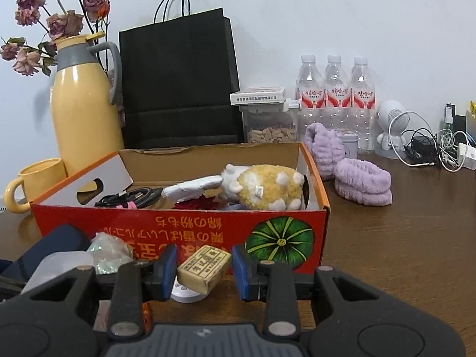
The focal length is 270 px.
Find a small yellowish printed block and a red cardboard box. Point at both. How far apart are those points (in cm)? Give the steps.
Small yellowish printed block: pixel (203, 269), depth ≈ 12.7 cm
Red cardboard box: pixel (169, 226), depth ≈ 23.3 cm
Gap across the image ≈ 3.1 cm
Depth gap = 23.3 - 12.7 = 10.6 cm
Distance = √(gap across the image² + depth gap²) = √(3.1² + 10.6²) = 11.0 cm
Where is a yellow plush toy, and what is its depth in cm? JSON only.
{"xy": [262, 190], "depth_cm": 26.9}
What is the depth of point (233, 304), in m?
0.208
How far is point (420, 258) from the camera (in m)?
0.208
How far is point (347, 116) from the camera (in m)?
0.520
